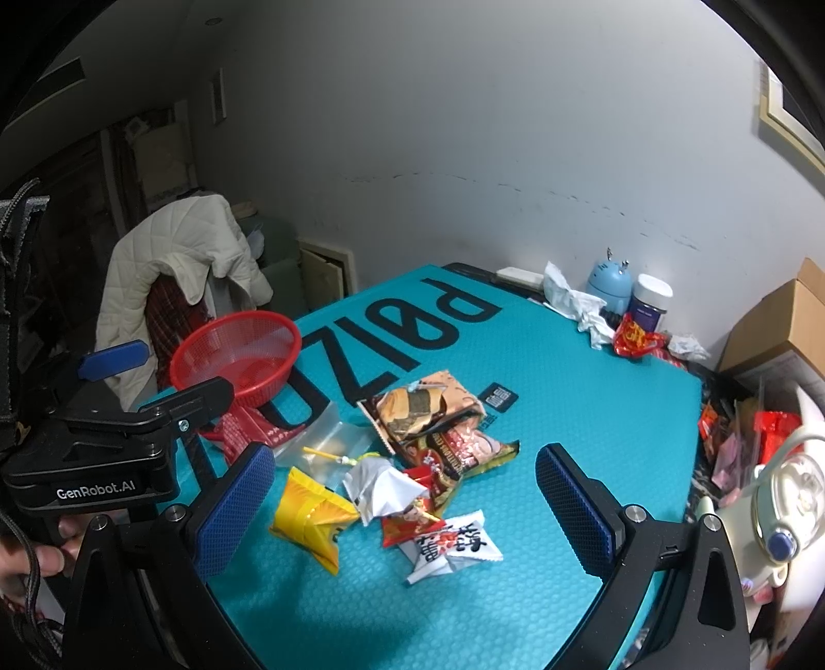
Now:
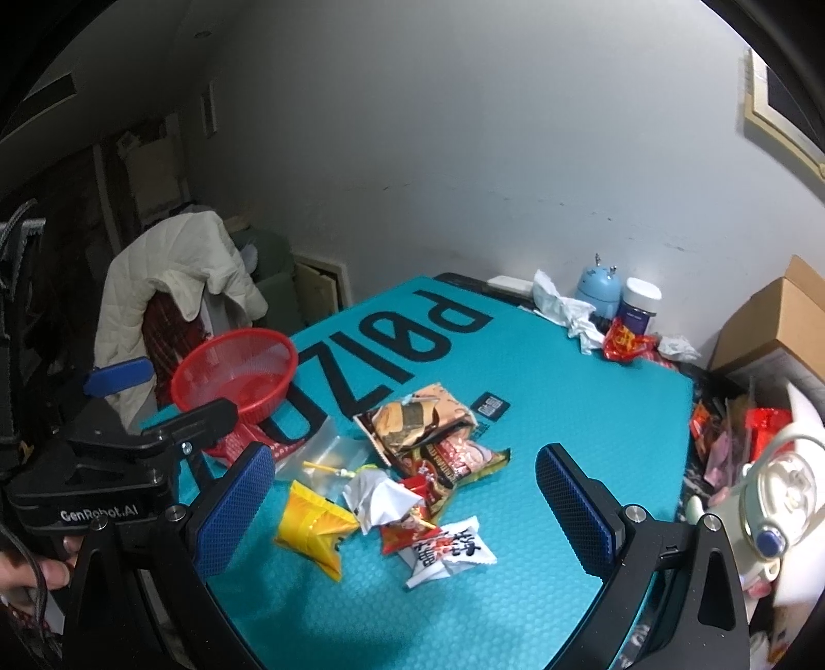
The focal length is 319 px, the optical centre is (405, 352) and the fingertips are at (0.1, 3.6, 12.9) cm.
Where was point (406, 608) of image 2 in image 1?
[405, 605]
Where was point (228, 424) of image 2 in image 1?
[225, 403]
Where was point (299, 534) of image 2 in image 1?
[296, 523]
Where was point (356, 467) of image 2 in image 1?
[358, 455]
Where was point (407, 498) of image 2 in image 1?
[410, 488]
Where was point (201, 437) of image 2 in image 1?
[198, 414]
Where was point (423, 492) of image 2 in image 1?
[427, 483]
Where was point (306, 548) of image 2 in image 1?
[302, 538]
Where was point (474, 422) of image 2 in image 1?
[482, 412]
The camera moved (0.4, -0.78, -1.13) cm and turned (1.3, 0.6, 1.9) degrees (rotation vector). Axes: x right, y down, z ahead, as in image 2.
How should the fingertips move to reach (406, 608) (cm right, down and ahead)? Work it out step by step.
Match in image 1: (405, 605)
Lens distortion: too large to triangulate
Depth ~ 19.1 cm
Right of the camera ~ 0.0 cm
Down from the camera ~ 20.2 cm
From the fingertips = (right, down, depth) - fingertips = (0.0, 20.2, 19.1) - (0.1, 3.6, 12.9) = (-0.1, 16.6, 6.2) cm
Between the fingers? no
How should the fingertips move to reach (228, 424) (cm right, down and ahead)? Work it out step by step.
Match in image 1: (225, 403)
Lens distortion: too large to triangulate
Depth ~ 13.1 cm
Right of the camera ~ -8.4 cm
Down from the camera ~ 3.4 cm
From the fingertips = (right, down, depth) - fingertips = (-8.4, 3.4, 13.1) - (0.1, 3.6, 12.9) = (-8.5, -0.2, 0.2) cm
Between the fingers? no
